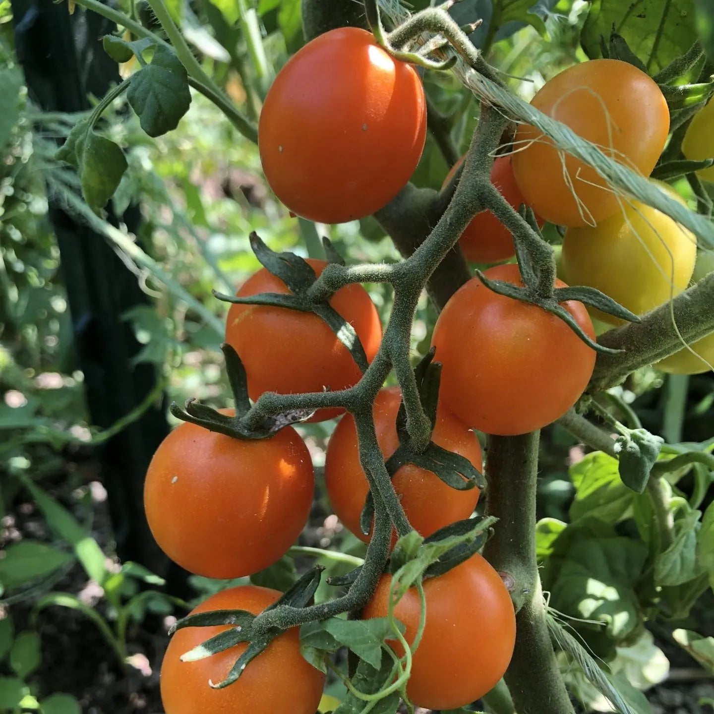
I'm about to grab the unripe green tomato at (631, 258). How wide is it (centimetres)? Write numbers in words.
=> Three centimetres
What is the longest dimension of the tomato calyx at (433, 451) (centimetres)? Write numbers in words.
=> Four centimetres
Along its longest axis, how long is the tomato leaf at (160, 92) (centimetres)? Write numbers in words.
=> Two centimetres
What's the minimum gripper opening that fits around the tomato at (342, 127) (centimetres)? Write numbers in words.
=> Three centimetres
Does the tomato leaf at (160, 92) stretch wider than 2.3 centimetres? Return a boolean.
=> False
